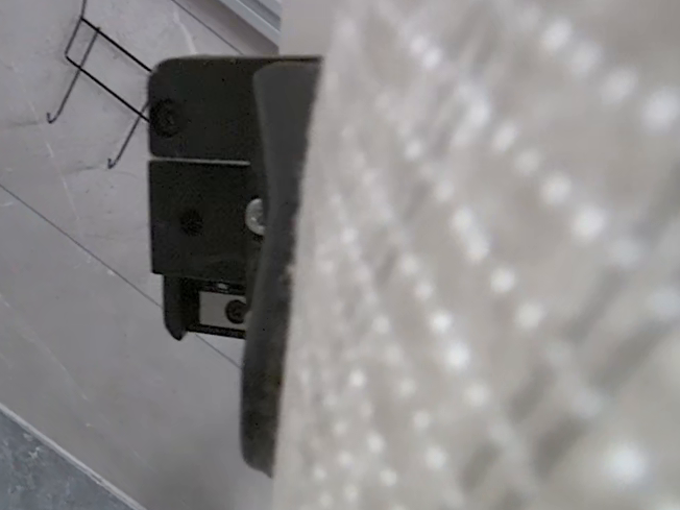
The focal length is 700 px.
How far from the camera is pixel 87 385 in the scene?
75.9cm

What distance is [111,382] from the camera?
2.489 feet

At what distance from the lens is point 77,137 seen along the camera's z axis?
2.280 ft

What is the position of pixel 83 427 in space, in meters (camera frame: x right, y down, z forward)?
(-0.303, 0.189, 0.771)

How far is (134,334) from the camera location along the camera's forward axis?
746 mm

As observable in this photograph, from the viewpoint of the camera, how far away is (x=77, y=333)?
0.745m

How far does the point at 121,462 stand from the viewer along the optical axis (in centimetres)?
78.2

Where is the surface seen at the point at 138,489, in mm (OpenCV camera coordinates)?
(-243, 265, 792)

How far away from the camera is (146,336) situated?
29.41 inches

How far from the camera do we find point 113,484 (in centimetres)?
79.0

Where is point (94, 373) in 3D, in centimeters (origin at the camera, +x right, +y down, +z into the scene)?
(-28.2, 12.6, 75.7)

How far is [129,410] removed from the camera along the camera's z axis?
0.768 metres
